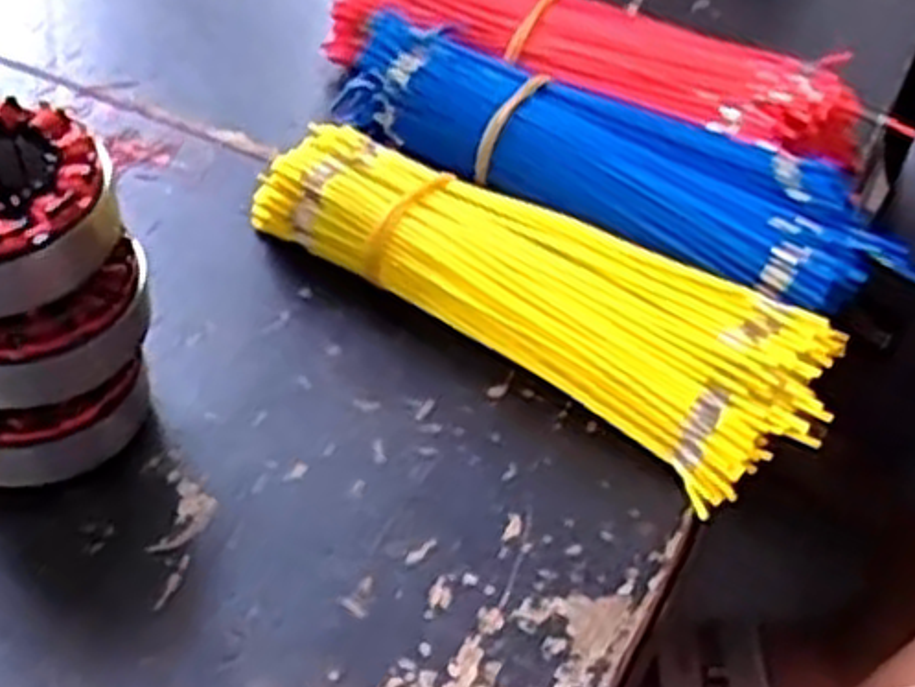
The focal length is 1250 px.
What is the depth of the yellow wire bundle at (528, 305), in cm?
52.6
